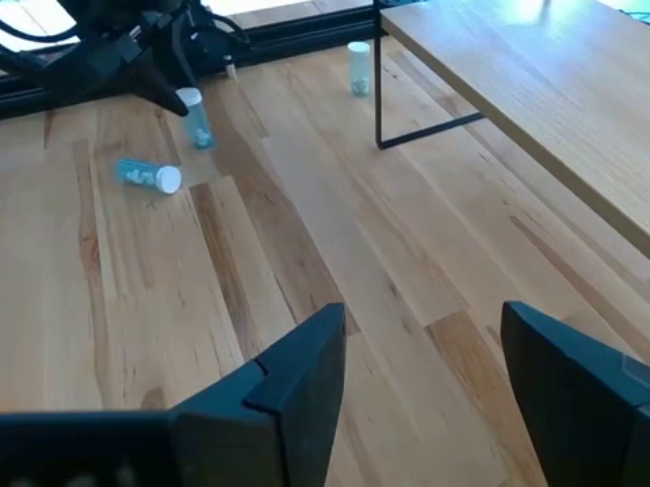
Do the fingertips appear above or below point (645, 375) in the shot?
above
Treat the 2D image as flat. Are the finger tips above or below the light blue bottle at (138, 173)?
below
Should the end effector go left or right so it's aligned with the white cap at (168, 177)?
left
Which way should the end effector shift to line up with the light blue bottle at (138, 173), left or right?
left
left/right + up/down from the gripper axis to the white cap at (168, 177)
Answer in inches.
9.1 in to the left and 1.3 in down
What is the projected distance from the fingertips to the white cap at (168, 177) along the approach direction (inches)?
approximately 13.1 in
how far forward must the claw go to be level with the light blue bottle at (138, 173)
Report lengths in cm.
approximately 34.0 cm
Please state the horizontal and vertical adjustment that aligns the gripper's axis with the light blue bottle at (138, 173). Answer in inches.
10.4 in to the left and 1.2 in down
